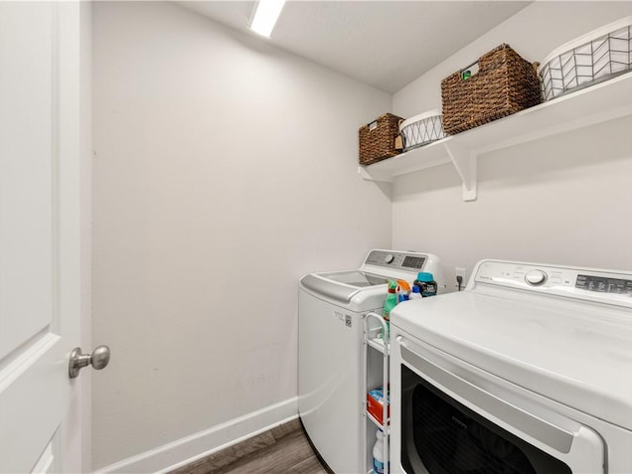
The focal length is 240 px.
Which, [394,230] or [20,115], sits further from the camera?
[394,230]

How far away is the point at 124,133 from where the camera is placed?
3.90 ft

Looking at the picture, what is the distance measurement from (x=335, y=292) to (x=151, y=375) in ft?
3.37

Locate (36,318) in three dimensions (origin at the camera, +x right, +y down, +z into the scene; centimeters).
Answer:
(-47, 14, 41)

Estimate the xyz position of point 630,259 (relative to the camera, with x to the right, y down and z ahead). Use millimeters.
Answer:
(1310, 96, 1017)

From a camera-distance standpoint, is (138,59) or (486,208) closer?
(138,59)

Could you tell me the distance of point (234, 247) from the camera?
4.77 ft

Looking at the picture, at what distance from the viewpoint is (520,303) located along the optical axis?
38.5 inches

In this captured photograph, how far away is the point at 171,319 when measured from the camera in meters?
1.29

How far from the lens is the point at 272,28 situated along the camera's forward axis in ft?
4.47

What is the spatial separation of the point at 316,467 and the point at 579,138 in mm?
2102

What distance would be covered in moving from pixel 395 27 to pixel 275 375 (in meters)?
2.25

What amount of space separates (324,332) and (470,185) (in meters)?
1.26

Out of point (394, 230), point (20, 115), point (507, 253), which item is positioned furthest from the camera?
point (394, 230)

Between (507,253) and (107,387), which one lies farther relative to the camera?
(507,253)

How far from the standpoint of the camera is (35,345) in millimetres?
420

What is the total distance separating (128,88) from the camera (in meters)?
1.20

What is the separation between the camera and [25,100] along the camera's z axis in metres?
0.39

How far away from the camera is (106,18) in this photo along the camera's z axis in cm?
115

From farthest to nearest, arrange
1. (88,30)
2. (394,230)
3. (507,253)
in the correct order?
(394,230)
(507,253)
(88,30)

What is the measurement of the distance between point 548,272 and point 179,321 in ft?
5.75

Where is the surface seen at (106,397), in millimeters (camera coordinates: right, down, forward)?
(-989, 763, 1155)

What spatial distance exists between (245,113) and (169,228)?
0.81 m
